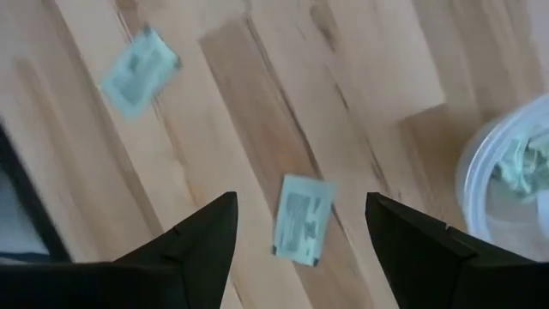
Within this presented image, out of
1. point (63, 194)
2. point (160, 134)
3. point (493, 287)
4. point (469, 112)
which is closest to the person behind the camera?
point (493, 287)

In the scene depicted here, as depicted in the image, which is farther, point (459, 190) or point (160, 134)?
point (160, 134)

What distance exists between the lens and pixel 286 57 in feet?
0.579

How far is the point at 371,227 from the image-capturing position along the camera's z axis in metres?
0.101

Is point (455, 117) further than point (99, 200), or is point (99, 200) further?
point (99, 200)

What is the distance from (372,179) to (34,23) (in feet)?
0.888

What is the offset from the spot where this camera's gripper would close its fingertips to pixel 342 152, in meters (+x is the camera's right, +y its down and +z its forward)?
(0.029, -0.020, 0.069)

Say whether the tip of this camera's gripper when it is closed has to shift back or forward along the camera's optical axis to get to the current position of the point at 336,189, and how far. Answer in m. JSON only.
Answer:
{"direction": "forward", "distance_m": 0.072}

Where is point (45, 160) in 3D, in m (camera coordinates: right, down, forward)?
(-0.190, 0.005, 0.221)

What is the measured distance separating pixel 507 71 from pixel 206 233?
18.2 centimetres

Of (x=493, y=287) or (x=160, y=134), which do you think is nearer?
(x=493, y=287)

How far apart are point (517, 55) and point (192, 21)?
19.6 centimetres

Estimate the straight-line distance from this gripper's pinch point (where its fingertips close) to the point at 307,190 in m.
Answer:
0.076

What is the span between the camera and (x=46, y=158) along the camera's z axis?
0.221 meters

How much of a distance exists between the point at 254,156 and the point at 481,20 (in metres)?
0.155

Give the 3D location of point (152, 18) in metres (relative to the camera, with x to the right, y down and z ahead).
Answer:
(-0.088, -0.094, 0.190)

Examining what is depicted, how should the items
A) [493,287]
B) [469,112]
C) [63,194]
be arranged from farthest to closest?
[63,194], [469,112], [493,287]

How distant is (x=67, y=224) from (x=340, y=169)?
0.733ft

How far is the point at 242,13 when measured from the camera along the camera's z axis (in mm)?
178

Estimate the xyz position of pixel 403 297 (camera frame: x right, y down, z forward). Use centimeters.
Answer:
(3.6, 4.2, 8.1)

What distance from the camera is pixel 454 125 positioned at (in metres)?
0.164

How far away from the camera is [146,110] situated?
7.85 inches

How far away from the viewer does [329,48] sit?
17.1cm

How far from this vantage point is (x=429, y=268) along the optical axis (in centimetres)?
6.8

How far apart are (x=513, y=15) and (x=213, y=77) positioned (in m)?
0.178

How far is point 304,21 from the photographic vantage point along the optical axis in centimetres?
17.2

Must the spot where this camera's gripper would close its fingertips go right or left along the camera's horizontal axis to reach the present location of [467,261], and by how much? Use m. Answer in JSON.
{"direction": "right", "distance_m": 0.028}
